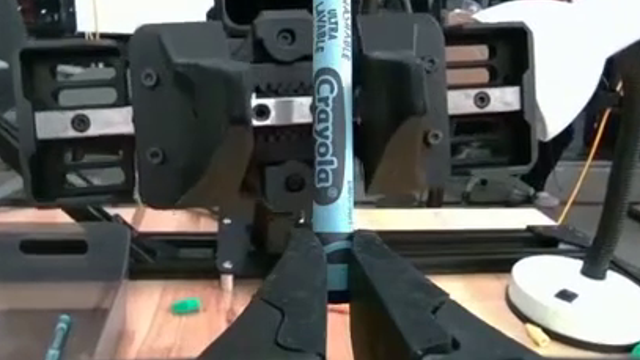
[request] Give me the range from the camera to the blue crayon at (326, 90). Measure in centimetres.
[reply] 10.9
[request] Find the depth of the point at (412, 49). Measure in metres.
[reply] 0.167
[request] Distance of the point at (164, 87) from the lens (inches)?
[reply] 6.1
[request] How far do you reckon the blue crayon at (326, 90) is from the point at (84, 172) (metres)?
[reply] 0.114
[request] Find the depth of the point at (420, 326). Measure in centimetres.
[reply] 6.7
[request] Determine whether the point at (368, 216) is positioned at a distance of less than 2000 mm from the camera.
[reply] yes
